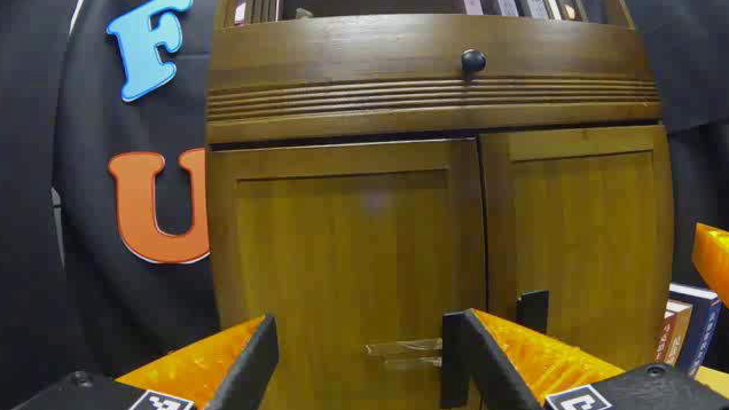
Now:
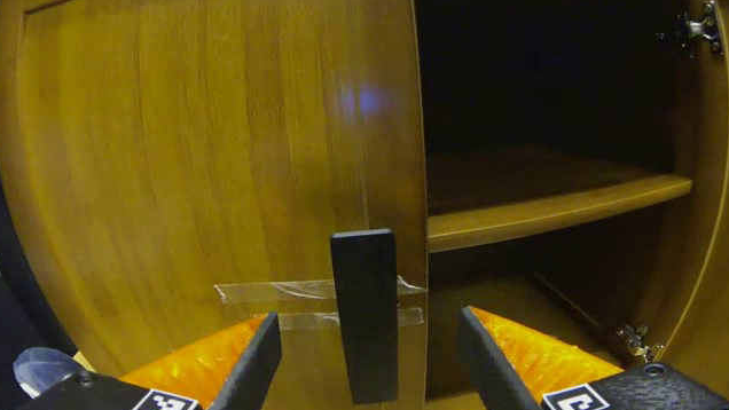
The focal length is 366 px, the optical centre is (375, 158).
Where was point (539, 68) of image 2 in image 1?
hidden
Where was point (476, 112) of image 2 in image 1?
hidden
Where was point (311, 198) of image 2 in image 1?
[427, 301]
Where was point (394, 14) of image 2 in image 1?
[473, 203]
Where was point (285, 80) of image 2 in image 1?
[417, 241]
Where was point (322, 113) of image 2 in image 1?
[435, 257]
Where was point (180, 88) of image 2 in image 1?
[358, 244]
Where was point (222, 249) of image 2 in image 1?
[373, 329]
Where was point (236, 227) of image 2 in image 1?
[384, 317]
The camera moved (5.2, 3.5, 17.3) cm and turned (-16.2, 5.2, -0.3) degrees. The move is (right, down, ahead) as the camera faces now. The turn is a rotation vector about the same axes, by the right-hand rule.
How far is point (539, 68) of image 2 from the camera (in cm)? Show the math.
Match in image 1: hidden, so can't triangulate
Estimated depth ~ 43.2 cm
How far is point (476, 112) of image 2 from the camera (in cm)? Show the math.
Match in image 1: hidden, so can't triangulate
Estimated depth ~ 46.3 cm
